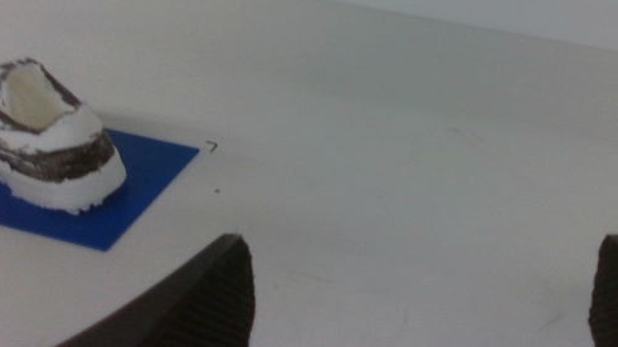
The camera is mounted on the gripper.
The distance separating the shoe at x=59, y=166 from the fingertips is twenty-seven centimetres.
